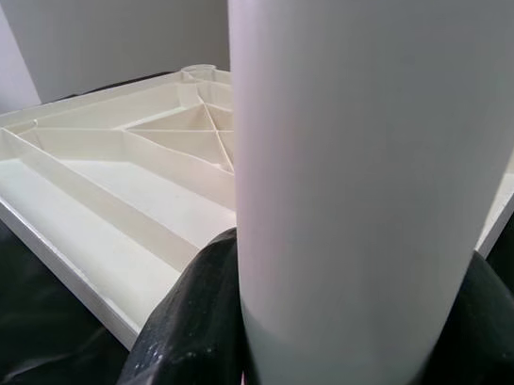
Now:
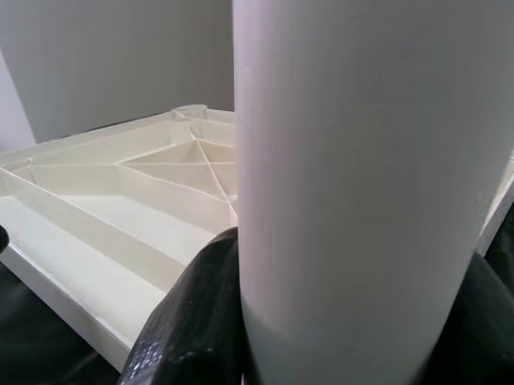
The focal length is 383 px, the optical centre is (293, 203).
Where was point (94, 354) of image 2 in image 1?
[105, 328]
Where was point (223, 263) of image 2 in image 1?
on the gripper
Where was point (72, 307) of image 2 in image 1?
[81, 280]
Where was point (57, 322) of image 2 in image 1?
[66, 292]
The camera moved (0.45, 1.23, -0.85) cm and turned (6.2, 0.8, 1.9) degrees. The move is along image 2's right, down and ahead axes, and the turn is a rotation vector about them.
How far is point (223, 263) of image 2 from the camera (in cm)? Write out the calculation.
Match in image 1: it moves with the camera, so can't triangulate
Estimated depth ~ 6.7 cm
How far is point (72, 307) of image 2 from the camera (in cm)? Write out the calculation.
Match in image 1: (81, 280)
Lens distortion: small
Without the rotation = (81, 280) rotated by (-6.2, -0.8, -1.9) degrees = (71, 333)
Shift in y = 333 - 307 = 26 px
Pixels from centre = 333 - 203 = 130 px
Depth = (focal length * move down - pixels from centre * move ahead) / shift = (383 * 1.23 - 130 * (-0.85)) / 26 = (471.09 - (-110.5)) / 26 = 581.59 / 26 = 22.4 cm
